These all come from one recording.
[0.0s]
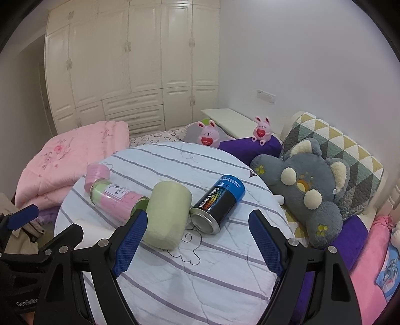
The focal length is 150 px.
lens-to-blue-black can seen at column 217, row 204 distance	25.0 cm
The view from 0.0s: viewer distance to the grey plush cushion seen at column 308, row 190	57.7 cm
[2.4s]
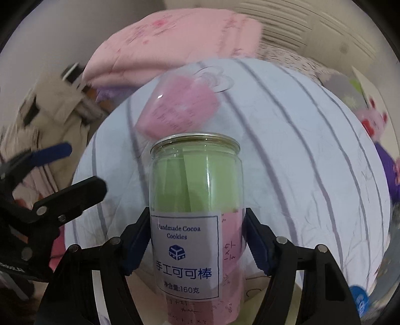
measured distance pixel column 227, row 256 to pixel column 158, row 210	4.6 cm
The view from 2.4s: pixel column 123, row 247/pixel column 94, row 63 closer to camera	pixel column 123, row 247
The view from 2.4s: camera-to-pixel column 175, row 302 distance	6.7 cm
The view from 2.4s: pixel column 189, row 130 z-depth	13.4 cm
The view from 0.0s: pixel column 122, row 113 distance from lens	170.4 cm
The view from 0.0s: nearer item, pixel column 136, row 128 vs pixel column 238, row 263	pixel column 238, row 263
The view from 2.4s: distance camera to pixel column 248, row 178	14.6 cm
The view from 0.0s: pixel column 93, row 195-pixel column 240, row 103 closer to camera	pixel column 93, row 195
